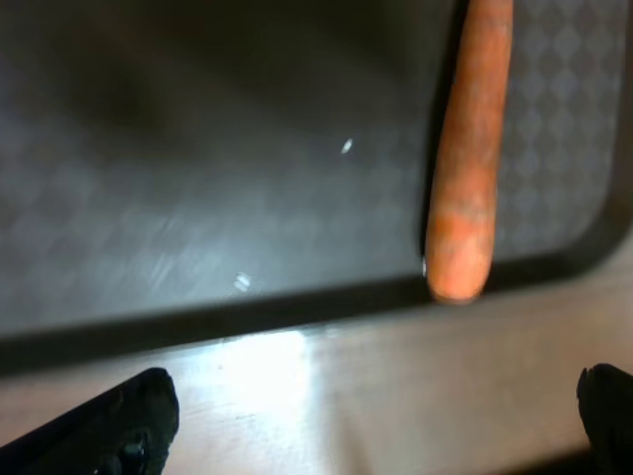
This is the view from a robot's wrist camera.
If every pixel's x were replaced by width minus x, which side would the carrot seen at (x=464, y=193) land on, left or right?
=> left
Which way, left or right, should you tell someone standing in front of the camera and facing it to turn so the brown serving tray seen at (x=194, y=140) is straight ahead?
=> right
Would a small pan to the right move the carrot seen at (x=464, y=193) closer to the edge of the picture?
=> no
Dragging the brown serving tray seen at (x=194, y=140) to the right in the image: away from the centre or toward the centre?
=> toward the centre
